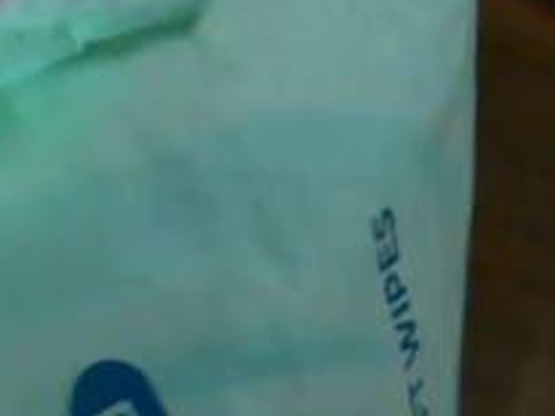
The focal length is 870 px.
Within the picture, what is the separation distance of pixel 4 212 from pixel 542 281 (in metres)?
0.050

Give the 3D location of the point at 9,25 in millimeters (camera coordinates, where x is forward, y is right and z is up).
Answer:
(67, -20, 14)

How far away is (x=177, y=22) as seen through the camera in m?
0.067

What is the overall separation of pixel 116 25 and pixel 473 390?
5.0 centimetres

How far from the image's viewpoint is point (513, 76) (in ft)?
0.249

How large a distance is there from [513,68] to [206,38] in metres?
0.027

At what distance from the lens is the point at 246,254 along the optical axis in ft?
0.216

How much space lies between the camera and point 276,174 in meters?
0.067

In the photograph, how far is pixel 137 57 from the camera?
0.067 metres

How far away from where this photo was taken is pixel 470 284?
0.083m

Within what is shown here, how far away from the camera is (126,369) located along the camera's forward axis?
0.202 feet

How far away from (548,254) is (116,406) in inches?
1.72

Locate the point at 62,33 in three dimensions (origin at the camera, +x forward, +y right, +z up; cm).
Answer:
(6.7, -1.6, 1.3)

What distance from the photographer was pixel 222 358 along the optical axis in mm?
64

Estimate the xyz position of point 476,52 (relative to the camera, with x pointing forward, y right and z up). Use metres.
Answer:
(0.075, 0.017, 0.013)

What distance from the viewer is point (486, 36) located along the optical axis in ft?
0.245

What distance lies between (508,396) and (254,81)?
44 millimetres
